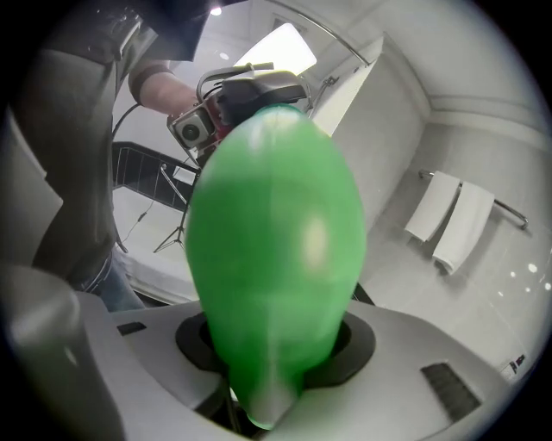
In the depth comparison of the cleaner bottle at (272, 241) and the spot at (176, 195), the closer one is the cleaner bottle at (272, 241).
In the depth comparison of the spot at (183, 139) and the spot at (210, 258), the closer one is the spot at (210, 258).
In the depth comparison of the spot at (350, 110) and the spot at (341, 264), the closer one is the spot at (341, 264).
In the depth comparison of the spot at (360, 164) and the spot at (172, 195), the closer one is the spot at (360, 164).
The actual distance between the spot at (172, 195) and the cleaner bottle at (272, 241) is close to 1526 millimetres.
